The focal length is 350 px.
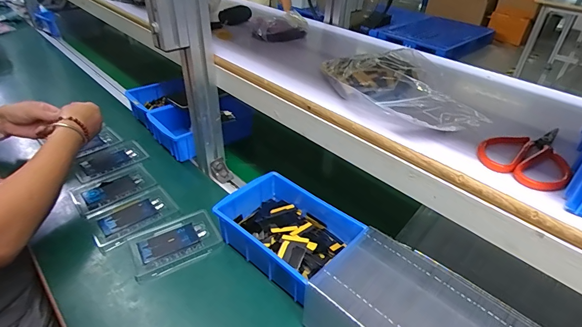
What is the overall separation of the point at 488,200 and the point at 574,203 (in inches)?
2.43

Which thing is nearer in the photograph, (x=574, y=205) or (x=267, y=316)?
(x=574, y=205)

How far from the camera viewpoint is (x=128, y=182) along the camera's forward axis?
64.3 centimetres

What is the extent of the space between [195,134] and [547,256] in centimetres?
53.2

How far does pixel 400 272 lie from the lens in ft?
1.337

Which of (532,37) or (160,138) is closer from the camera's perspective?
(160,138)

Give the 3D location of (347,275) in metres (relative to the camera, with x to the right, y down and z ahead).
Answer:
(0.065, 0.129, 0.402)

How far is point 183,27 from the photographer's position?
50.7cm

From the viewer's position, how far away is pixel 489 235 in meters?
0.345

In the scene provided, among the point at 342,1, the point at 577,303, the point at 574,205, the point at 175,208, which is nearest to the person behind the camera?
the point at 574,205

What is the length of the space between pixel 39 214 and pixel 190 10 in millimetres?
361

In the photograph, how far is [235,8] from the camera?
71.5cm

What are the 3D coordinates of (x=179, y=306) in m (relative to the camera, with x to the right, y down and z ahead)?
(-0.146, 0.186, 0.458)

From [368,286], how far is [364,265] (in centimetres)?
2.8

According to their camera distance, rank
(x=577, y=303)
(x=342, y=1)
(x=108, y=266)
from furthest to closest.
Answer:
(x=342, y=1), (x=108, y=266), (x=577, y=303)

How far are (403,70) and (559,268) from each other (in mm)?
293

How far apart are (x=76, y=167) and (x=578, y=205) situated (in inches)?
29.50

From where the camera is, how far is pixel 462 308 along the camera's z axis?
0.373m

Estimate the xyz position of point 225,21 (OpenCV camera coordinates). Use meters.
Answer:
(-0.127, -0.277, 0.685)

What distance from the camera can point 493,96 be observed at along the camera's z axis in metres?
0.468

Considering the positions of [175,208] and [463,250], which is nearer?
[463,250]

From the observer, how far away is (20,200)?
0.462m

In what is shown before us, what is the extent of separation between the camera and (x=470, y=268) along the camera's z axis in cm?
42.5
